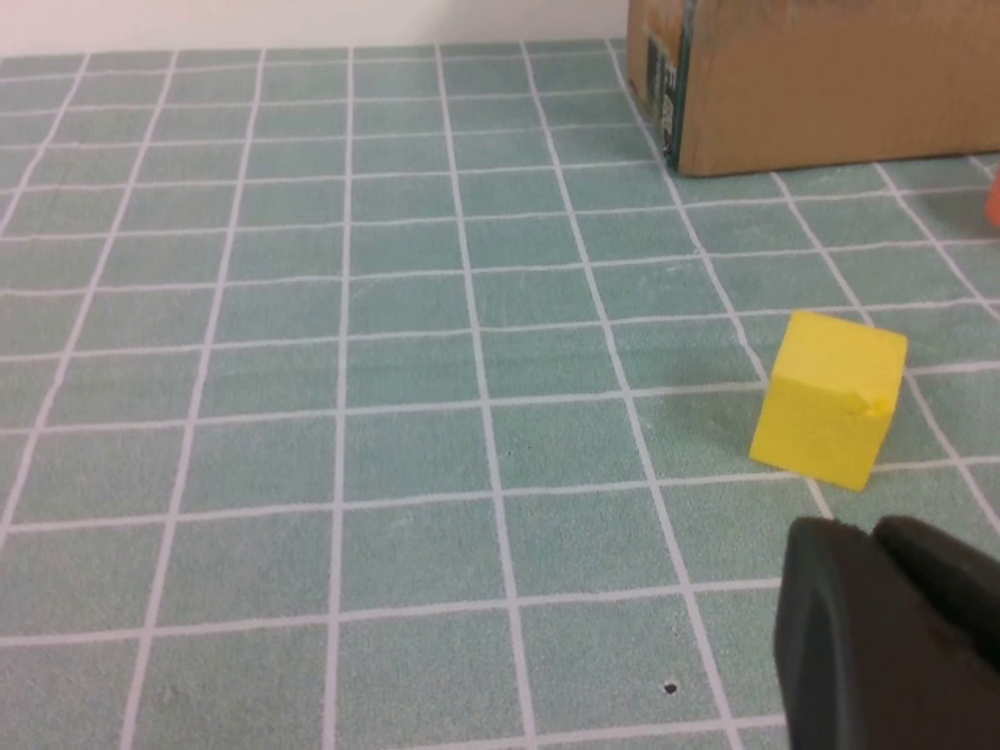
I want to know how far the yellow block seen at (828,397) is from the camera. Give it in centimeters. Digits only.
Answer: 27.3
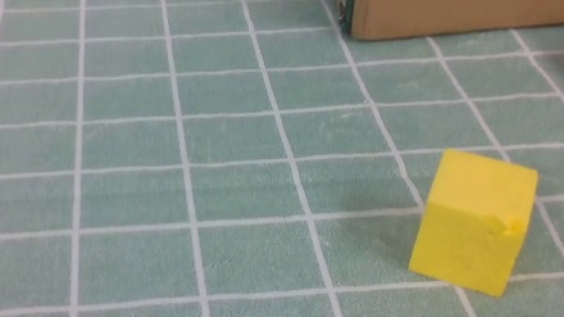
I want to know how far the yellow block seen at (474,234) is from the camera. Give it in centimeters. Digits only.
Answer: 27.8
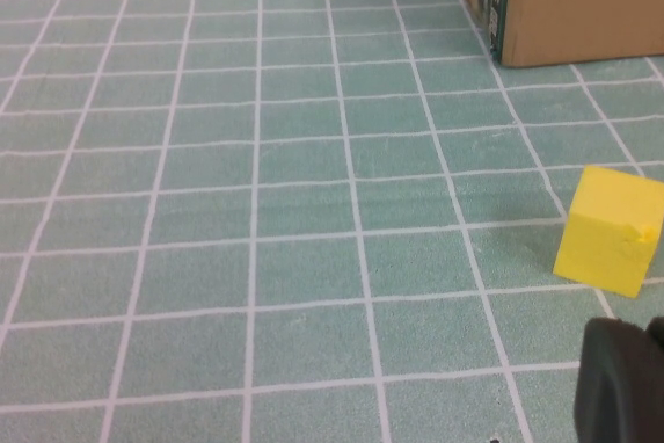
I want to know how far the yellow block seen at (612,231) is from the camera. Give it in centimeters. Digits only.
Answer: 27.7
